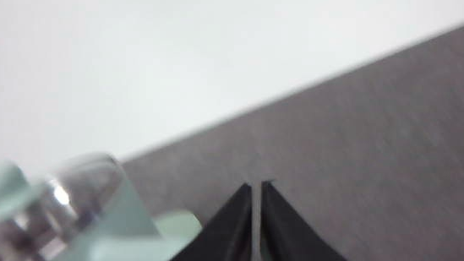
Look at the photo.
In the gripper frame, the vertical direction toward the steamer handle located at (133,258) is down.
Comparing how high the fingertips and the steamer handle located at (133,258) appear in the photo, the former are higher.
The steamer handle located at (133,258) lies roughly 16 cm from the fingertips.
